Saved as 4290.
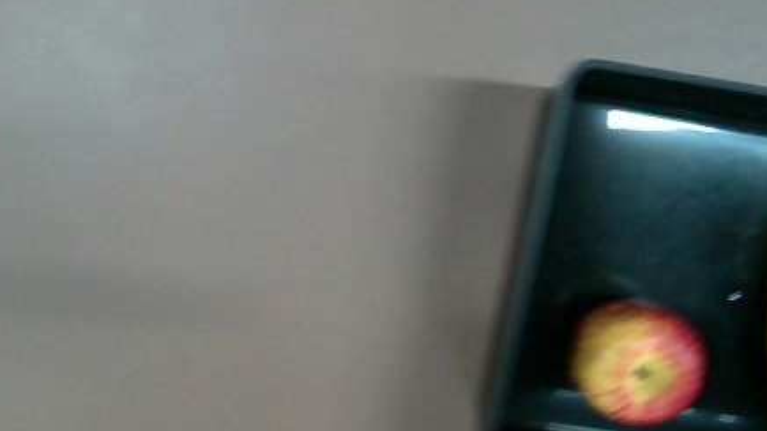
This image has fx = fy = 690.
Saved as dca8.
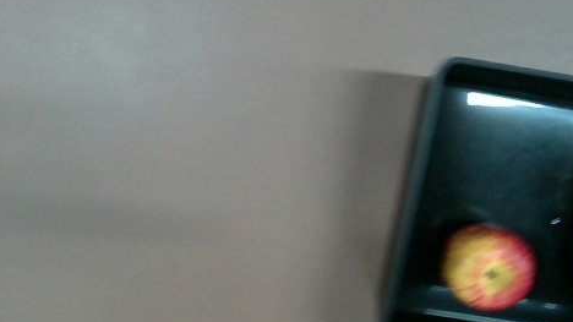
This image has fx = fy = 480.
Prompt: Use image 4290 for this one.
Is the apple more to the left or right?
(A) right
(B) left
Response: A

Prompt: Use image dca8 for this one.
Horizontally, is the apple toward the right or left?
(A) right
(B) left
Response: A

